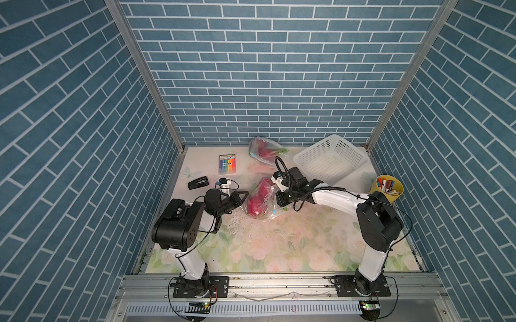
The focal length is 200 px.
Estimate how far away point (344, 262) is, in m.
0.81
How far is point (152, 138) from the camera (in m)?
0.98
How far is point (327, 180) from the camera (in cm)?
107.6
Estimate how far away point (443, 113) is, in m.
0.75
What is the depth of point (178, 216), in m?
0.56
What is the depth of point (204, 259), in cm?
81.6
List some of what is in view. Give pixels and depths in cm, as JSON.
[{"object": "clear zip-top bag", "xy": [262, 202], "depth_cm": 82.3}, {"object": "black stapler", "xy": [202, 182], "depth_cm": 104.3}, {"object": "aluminium base rail", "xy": [256, 298], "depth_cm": 73.3}, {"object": "white plastic basket", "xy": [331, 159], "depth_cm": 117.1}, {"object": "back zip bag with dragonfruit", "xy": [262, 149], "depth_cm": 107.0}]
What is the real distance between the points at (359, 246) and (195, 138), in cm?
105.9
